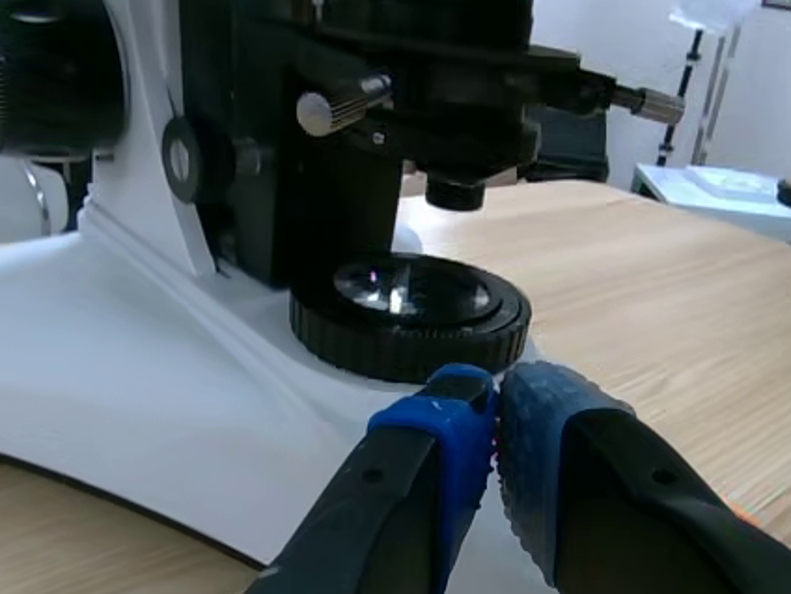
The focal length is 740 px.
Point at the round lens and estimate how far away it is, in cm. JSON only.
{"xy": [411, 311], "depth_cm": 18.3}
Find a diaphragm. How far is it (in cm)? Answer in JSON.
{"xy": [463, 137], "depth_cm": 17.1}
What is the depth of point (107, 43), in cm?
21.3
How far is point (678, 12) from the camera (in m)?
2.236
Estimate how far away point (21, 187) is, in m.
1.252
